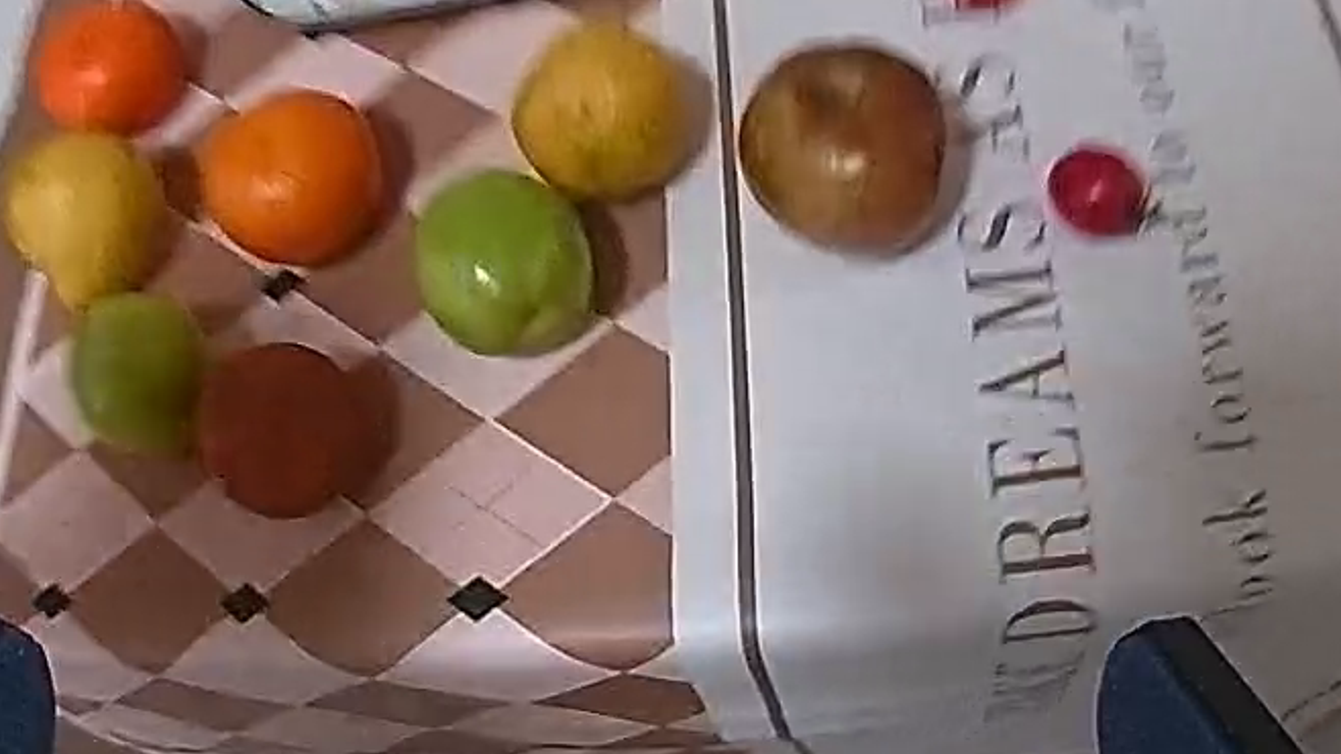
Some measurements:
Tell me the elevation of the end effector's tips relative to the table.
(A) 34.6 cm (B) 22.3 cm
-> B
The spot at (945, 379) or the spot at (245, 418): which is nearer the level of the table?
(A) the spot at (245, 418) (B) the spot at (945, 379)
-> B
